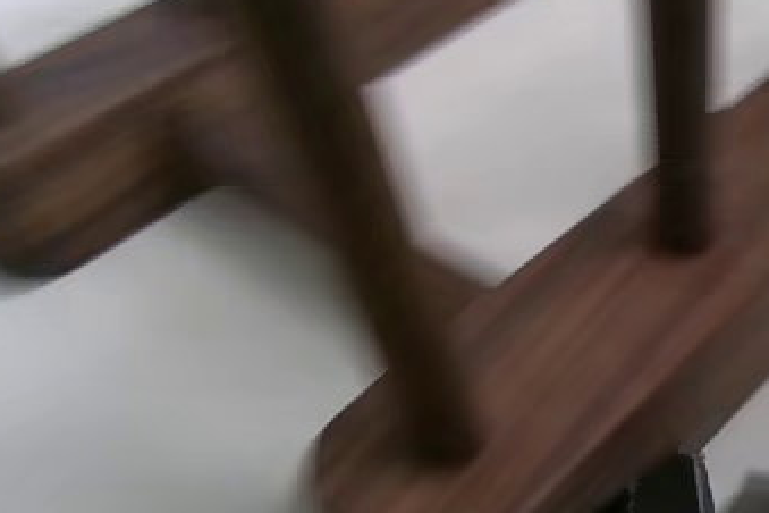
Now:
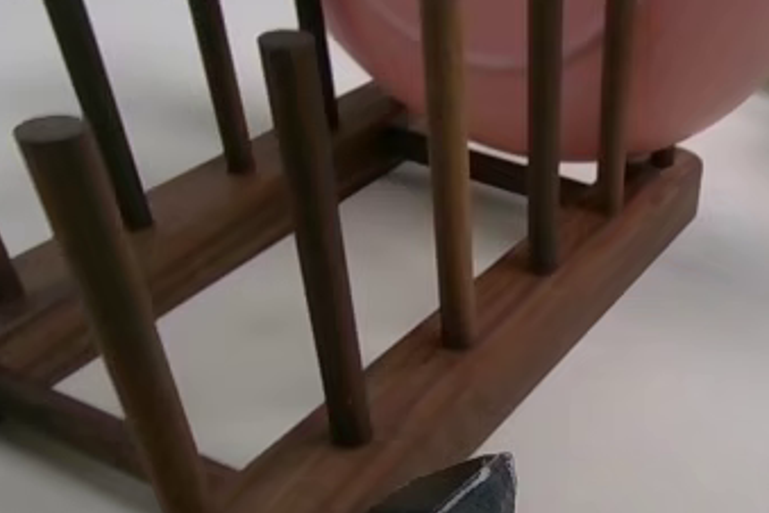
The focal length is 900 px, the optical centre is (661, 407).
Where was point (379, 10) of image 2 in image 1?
out of view
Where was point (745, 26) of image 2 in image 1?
out of view
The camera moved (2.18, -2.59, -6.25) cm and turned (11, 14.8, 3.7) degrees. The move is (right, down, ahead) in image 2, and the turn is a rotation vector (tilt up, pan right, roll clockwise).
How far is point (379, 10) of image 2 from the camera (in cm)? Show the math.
Same point in image 1: out of view, so can't triangulate
Depth ≈ 25.5 cm
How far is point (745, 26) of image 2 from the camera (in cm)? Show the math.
Same point in image 1: out of view, so can't triangulate
Depth ≈ 22.7 cm
